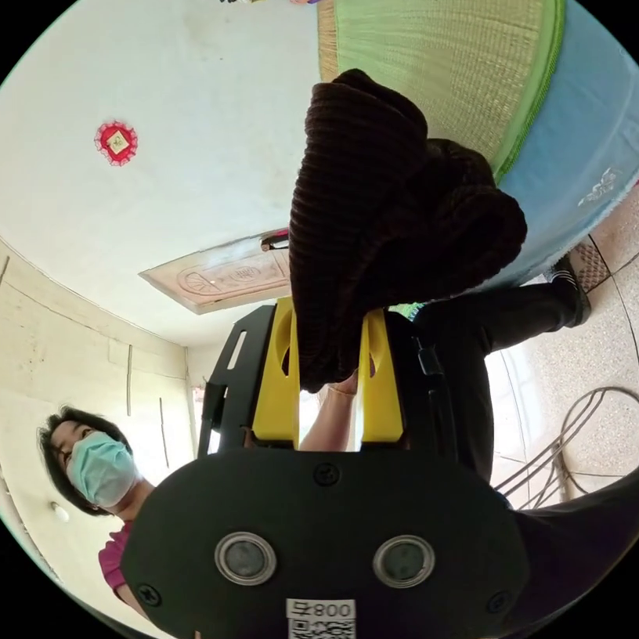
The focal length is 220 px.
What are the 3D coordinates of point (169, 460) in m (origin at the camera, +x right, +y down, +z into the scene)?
(-2.418, 2.294, 2.688)

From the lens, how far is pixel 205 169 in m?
1.064

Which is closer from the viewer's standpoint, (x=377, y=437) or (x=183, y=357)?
(x=377, y=437)

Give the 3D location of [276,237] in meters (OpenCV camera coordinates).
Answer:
(-0.374, -0.687, 1.777)

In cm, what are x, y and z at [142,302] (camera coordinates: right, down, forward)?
(-228.7, -18.0, 232.9)

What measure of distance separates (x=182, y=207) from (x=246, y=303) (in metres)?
1.640

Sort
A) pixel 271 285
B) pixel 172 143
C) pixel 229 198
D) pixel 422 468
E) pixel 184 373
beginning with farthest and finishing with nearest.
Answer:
pixel 184 373 → pixel 271 285 → pixel 229 198 → pixel 172 143 → pixel 422 468

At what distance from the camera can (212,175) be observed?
44.07 inches

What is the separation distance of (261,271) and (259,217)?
0.838 meters

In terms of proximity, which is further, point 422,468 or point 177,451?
point 177,451

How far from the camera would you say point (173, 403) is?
10.831 ft

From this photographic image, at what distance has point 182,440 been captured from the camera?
10.469 feet

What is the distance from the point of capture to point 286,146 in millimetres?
1042

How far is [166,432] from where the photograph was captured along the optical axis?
9.462 ft

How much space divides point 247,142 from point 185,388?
4.223 meters

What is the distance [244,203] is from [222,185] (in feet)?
0.711

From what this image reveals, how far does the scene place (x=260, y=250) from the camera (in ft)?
6.438

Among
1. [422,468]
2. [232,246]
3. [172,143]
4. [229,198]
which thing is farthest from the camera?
[232,246]

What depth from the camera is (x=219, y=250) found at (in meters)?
1.846

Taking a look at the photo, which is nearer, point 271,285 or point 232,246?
point 232,246

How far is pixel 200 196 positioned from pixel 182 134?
47.0 cm

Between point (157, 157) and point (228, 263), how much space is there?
1254 mm

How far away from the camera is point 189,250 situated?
1716 millimetres
